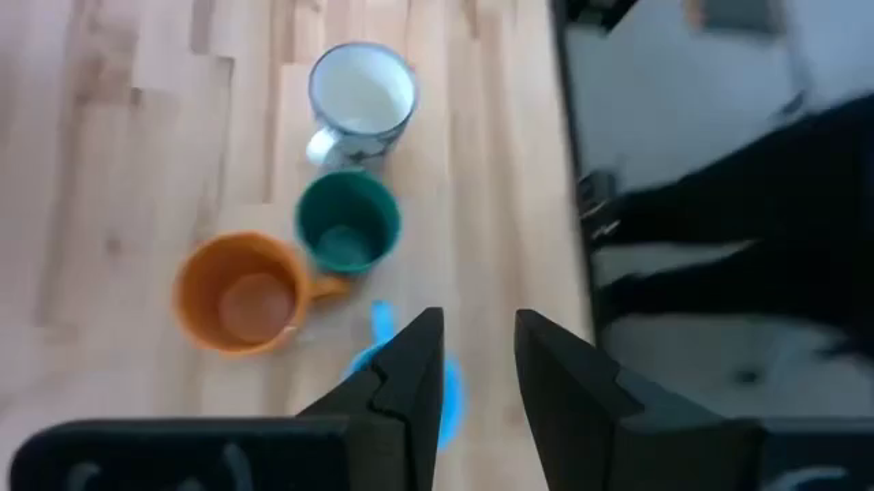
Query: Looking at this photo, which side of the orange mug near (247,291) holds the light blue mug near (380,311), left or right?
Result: right
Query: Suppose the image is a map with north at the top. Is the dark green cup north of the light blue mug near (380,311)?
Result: yes
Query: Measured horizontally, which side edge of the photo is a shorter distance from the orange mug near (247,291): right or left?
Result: left
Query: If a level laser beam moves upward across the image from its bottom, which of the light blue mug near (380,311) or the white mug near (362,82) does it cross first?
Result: the light blue mug
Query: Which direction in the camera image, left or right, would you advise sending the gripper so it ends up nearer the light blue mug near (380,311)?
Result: left
